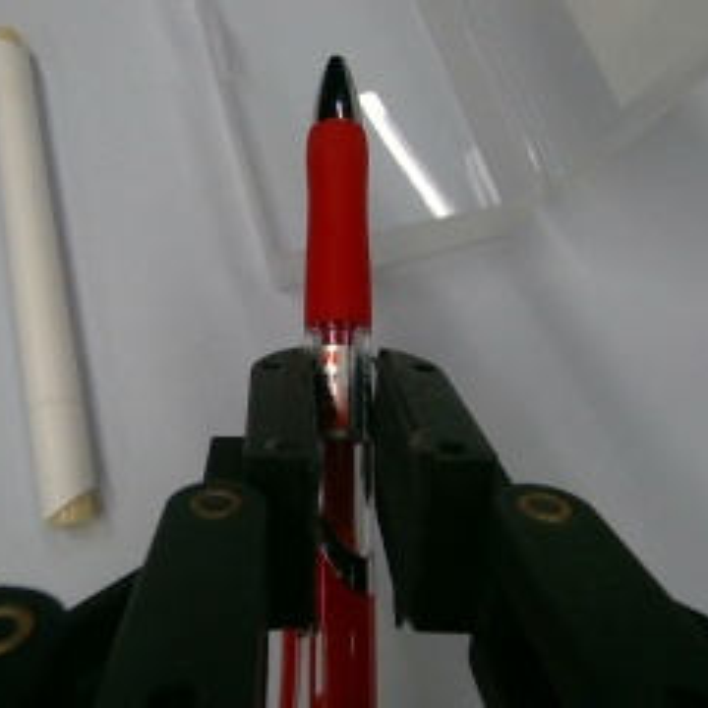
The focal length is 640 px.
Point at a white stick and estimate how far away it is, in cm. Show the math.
Location: (39, 296)
Endpoints: (11, 280), (61, 273)
Span in pixels = sqrt((61 - 11)^2 + (280 - 273)^2) = 50 px
True span: about 1.3 cm
Depth = focal length * true span / span in pixels = 640 * 1.3 / 50 = 16.6 cm
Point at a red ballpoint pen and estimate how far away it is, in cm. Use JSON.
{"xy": [331, 659], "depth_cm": 8.6}
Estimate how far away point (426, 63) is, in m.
0.192
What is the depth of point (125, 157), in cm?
18.6
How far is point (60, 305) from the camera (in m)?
0.165
